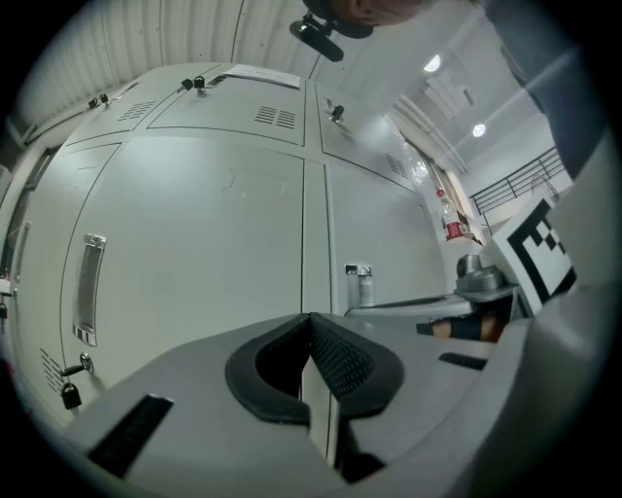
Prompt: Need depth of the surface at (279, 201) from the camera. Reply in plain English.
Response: Close to 15.3 centimeters.

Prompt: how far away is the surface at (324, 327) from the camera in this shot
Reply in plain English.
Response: I'd say 8.7 centimeters.

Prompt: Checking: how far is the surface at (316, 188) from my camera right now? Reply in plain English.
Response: It's 17.8 centimeters away.

